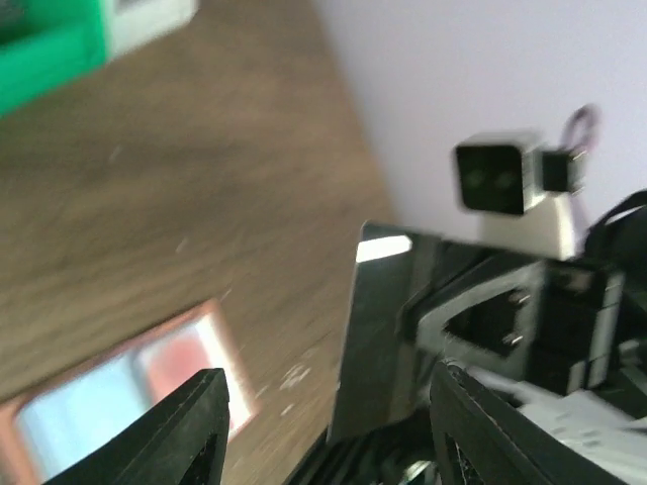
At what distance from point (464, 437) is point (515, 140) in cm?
17.2

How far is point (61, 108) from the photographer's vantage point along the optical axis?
279mm

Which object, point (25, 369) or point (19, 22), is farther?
point (19, 22)

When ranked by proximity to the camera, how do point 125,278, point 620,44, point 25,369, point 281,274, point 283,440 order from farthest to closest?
1. point 620,44
2. point 281,274
3. point 283,440
4. point 125,278
5. point 25,369

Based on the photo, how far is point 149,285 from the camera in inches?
11.70

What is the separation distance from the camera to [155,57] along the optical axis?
361mm

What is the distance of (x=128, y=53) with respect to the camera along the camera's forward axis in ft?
1.115

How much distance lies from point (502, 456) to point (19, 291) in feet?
0.884

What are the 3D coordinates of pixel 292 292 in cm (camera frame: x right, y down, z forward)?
(-3.7, 5.0, 42.5)

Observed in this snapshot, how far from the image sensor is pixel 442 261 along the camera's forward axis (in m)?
0.182

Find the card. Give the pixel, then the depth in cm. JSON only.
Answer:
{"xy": [178, 366], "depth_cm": 28.6}

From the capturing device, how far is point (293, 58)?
564mm

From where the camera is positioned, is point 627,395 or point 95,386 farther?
point 627,395

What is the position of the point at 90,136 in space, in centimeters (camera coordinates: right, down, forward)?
(-17.6, -8.1, 29.1)

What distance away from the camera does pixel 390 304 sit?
0.517 feet

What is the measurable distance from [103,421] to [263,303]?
17.3 cm

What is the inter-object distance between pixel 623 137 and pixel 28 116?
0.700m

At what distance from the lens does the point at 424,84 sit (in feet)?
2.228
